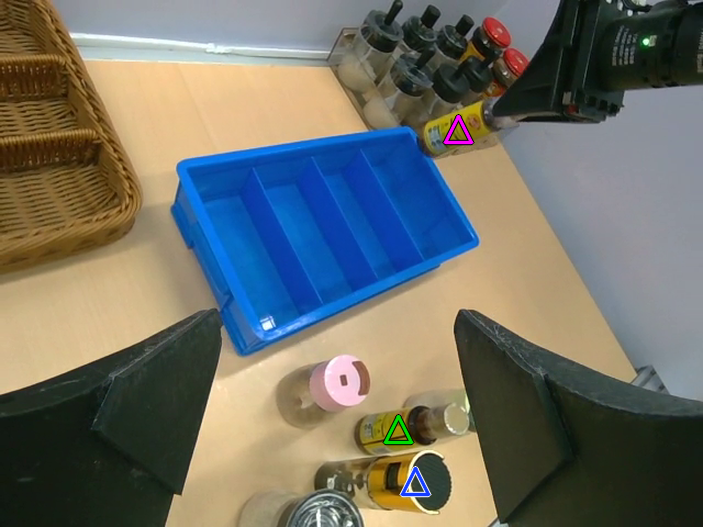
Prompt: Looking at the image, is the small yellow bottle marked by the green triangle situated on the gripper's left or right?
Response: right

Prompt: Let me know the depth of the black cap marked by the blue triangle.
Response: 309 mm

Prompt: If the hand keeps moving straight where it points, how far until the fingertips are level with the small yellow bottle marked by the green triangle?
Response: 60 mm

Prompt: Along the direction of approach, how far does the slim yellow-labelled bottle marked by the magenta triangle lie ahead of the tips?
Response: 342 mm

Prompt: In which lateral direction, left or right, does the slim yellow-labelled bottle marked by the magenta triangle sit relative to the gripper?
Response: right

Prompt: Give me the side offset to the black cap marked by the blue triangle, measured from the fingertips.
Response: right 50 mm

